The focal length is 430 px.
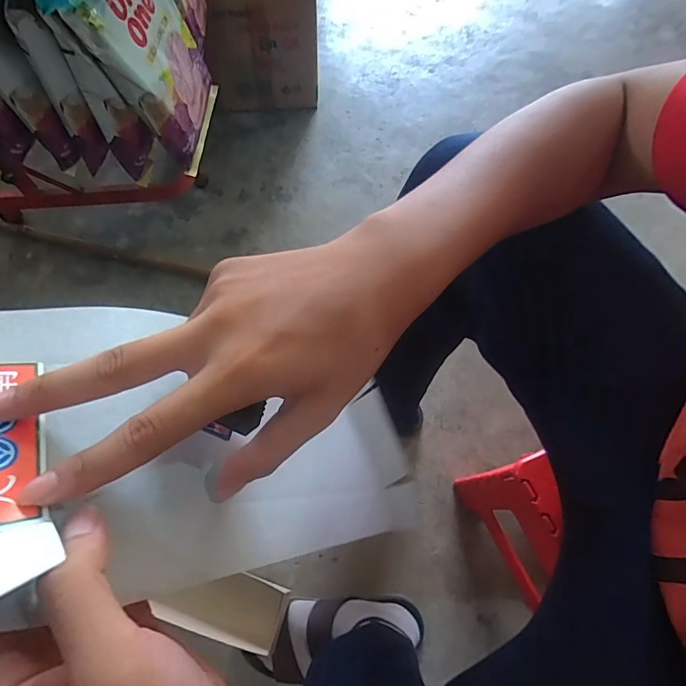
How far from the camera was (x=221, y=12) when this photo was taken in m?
0.932

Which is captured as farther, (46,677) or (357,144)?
(357,144)

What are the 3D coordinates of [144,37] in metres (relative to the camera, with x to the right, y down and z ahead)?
(-0.284, -0.434, 0.582)

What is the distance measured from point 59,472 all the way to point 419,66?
147.2 cm

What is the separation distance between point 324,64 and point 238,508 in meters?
1.382

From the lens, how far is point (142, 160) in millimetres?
682

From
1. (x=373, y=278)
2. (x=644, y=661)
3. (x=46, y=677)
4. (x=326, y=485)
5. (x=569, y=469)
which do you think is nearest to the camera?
(x=46, y=677)

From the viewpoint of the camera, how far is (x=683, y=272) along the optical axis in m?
0.967

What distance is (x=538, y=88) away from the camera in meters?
1.237

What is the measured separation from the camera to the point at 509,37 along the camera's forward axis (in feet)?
4.553

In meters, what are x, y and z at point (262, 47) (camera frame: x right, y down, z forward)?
(-0.199, -0.715, 1.013)

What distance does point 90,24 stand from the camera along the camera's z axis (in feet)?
1.632

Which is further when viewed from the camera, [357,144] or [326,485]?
[357,144]

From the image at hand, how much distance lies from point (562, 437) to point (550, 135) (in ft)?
0.957

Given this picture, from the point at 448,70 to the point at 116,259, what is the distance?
1.089 m

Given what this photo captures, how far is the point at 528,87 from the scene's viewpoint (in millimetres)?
1251

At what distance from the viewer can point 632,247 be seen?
16.08 inches

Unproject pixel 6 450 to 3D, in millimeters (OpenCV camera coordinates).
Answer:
(-141, 45, 168)

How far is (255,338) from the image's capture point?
0.179 m

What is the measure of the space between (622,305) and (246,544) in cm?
38.6

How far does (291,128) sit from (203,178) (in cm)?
29.2

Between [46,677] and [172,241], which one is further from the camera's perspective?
[172,241]

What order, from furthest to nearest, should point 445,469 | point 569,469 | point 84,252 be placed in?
point 84,252 > point 445,469 > point 569,469
